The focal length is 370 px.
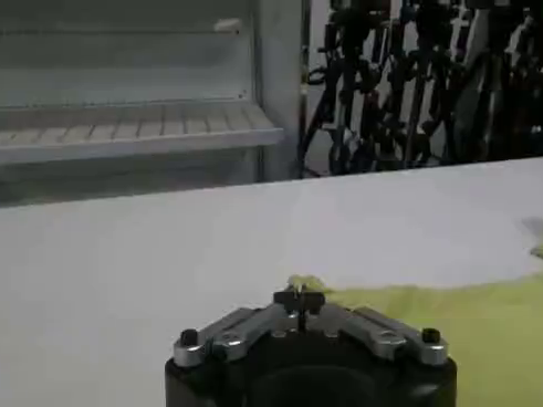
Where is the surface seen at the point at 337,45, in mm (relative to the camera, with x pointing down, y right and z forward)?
(-478, 202, 1108)

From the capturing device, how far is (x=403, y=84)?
43.31 inches

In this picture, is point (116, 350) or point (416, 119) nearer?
point (116, 350)

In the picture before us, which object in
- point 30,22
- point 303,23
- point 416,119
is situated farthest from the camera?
point 416,119

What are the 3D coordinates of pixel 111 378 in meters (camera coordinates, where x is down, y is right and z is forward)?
(0.112, -0.102, 0.231)

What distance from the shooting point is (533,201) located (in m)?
0.463

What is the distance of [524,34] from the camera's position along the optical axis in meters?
1.387

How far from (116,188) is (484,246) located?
1.161 metres

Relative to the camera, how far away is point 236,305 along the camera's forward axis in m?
0.291

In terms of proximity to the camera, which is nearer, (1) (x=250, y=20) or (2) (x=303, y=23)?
(2) (x=303, y=23)

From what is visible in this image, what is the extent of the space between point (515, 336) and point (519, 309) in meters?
0.035

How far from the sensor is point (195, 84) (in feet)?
3.948

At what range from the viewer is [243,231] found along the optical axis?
0.391 m

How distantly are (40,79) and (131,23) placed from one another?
12.47 inches

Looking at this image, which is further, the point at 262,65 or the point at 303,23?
the point at 262,65

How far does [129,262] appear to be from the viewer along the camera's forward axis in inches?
13.43

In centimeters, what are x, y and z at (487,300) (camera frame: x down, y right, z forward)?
(8.0, 17.9, 29.7)

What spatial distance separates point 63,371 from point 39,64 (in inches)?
44.34

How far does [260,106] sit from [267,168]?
26.6cm

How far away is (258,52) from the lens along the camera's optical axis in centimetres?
113.1

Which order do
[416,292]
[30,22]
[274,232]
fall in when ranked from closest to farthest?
[416,292] < [274,232] < [30,22]

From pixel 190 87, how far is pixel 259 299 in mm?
1046

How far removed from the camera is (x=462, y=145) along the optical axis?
137.2 centimetres
